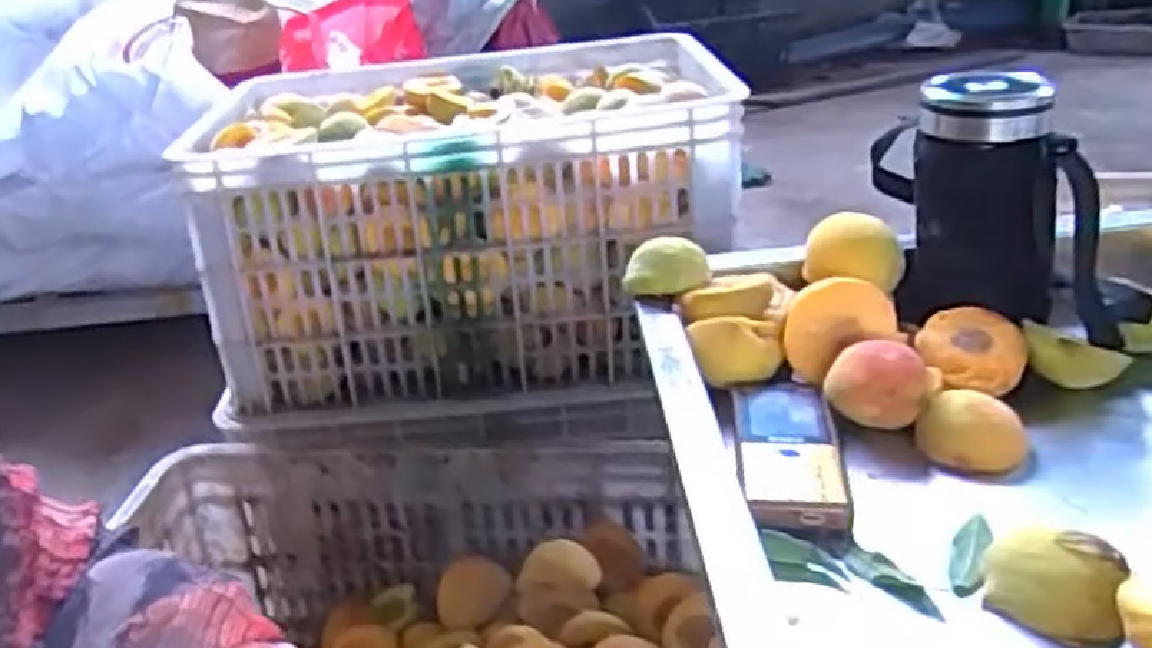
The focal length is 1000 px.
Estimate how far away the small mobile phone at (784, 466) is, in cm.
57.0
